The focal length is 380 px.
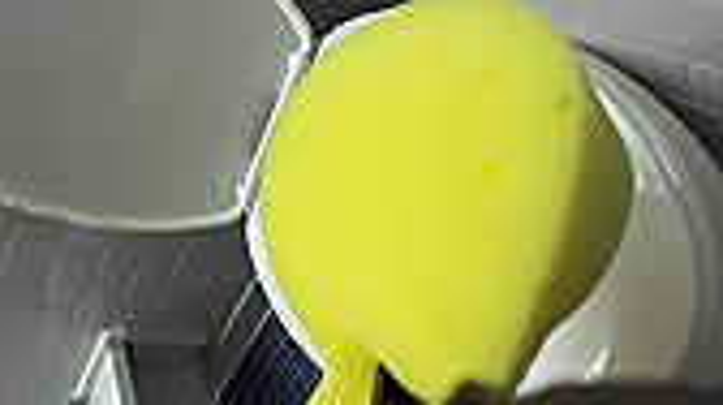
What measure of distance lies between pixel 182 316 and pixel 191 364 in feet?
0.559

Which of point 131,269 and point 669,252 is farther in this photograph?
point 131,269

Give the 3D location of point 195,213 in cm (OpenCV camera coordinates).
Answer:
(-21.0, 1.0, 50.7)

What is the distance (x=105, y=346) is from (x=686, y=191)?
1078 millimetres

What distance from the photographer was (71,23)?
0.387m

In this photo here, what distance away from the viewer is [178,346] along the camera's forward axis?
1019 millimetres

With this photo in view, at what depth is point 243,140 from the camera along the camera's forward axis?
1.671 feet

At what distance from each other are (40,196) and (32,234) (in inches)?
14.71

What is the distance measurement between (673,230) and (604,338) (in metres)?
0.068

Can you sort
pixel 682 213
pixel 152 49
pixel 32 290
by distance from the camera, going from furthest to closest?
pixel 32 290 → pixel 152 49 → pixel 682 213

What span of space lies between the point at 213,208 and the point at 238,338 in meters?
0.794

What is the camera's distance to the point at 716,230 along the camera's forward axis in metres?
0.199

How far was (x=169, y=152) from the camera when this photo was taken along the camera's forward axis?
1.559ft

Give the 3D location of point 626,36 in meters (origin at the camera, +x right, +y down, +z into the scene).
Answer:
(0.202, -0.124, 0.274)

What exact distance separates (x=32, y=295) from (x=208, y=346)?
0.496 metres

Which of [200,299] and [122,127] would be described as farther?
[200,299]

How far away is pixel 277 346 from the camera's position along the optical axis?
3.655ft

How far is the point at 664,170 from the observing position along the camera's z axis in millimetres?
199

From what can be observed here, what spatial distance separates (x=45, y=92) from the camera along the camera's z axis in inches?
15.47

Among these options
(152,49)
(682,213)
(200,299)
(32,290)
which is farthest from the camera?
(200,299)

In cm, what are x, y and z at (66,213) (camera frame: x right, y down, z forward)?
(-32.6, 0.8, 42.9)

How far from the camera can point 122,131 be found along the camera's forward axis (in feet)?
1.453

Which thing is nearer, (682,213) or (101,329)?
(682,213)
